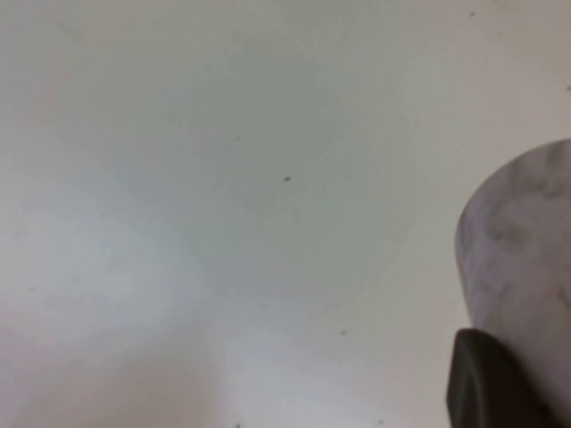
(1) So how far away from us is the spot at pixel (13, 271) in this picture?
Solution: 26.5 cm
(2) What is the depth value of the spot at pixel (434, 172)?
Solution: 24.0 cm
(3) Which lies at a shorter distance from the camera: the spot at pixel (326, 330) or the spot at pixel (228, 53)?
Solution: the spot at pixel (228, 53)
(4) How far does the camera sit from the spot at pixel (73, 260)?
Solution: 26.2 cm
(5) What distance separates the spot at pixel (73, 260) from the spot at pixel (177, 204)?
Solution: 6.0 cm
